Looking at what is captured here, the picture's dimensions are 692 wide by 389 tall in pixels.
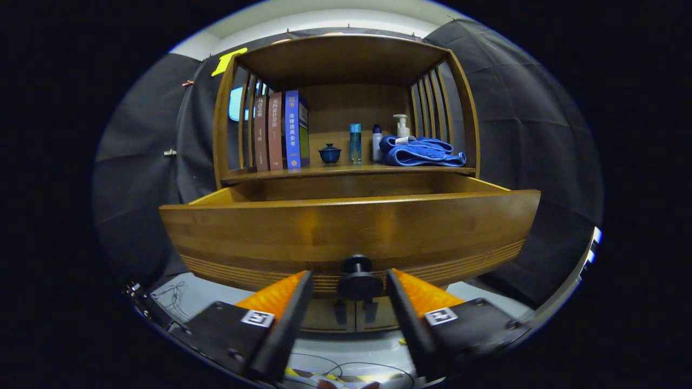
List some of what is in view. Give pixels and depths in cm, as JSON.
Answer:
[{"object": "small cup", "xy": [329, 154], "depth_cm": 52.0}, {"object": "countertop", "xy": [347, 169], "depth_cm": 31.2}, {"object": "folded blue towel", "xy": [418, 152], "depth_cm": 33.5}]

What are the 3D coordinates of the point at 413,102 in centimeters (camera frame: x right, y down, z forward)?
(24.0, -43.3, 54.1)

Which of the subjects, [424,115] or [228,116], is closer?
[424,115]

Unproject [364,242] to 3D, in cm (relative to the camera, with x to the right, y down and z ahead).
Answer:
(1.3, 4.4, 16.2)

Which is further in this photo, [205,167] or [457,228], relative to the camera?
[205,167]

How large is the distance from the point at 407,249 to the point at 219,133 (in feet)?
1.333

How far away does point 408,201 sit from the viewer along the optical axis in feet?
0.501

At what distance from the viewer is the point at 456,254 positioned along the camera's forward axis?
0.562 ft

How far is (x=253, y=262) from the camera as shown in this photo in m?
0.166

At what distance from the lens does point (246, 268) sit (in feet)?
0.552

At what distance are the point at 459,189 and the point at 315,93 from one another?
61.5 cm

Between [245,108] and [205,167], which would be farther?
[205,167]

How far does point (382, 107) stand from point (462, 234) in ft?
1.996

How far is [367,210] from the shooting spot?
154 mm

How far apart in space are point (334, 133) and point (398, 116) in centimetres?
23.8

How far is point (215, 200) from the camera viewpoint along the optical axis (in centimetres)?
23.9

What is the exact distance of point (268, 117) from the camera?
0.416 m

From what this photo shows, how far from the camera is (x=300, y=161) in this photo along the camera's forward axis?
48.1 cm
